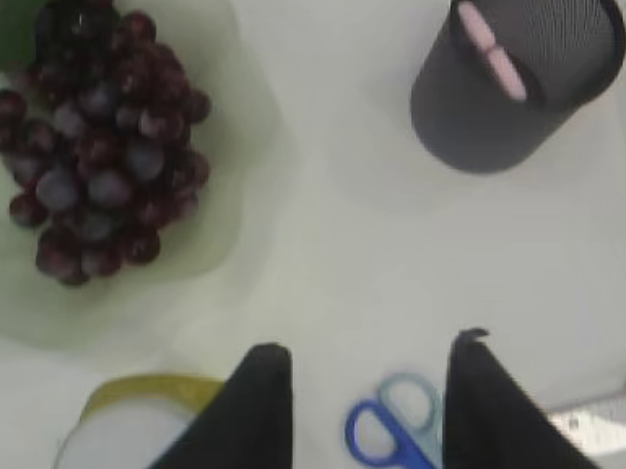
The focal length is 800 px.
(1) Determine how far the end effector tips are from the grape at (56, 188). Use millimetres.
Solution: About 262 millimetres.
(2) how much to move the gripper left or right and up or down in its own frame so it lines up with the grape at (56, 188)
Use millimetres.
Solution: 132 millimetres left and 50 millimetres down.
